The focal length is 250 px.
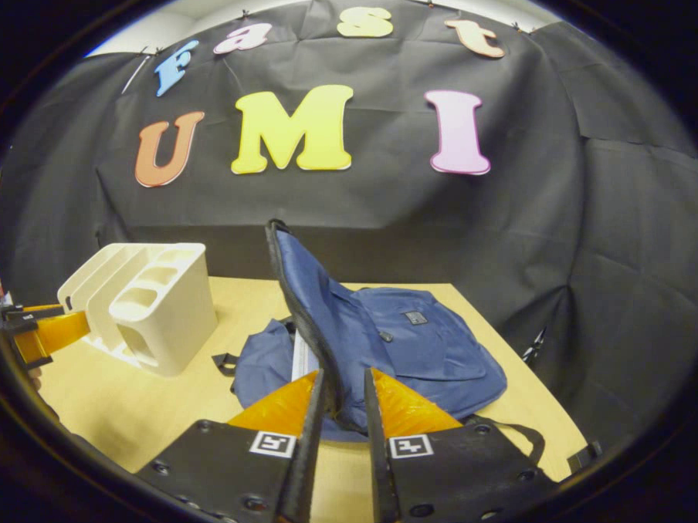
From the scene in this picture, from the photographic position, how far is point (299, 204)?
64.4 centimetres

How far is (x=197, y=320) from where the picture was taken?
36.9 cm

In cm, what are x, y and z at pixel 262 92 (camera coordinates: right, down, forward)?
(-26.5, -58.9, 54.6)

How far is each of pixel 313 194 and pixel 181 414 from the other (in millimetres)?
628

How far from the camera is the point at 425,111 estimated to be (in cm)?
53.7

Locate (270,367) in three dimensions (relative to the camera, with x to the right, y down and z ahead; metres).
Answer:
(-0.112, 0.172, 0.308)

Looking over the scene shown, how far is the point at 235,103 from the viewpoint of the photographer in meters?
0.558

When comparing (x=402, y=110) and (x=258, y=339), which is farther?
(x=402, y=110)

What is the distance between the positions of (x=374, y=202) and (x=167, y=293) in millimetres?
532

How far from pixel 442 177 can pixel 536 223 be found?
0.338 metres

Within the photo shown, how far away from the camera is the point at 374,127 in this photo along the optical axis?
1.878 feet

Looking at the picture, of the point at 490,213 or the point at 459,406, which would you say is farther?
the point at 490,213

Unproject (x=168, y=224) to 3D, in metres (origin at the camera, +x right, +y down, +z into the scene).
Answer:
(-0.607, -0.142, 0.654)

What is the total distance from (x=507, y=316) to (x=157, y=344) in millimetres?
901

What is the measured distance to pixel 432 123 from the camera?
1.762 ft

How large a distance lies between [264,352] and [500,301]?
0.702m

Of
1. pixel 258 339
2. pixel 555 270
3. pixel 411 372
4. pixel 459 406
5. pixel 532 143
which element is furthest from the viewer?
pixel 555 270

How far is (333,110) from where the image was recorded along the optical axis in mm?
563

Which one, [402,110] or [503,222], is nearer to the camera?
[402,110]

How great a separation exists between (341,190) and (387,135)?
217mm

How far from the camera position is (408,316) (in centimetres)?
40.9

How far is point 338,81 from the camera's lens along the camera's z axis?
0.533 metres

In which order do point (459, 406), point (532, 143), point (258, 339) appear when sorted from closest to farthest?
point (459, 406), point (258, 339), point (532, 143)
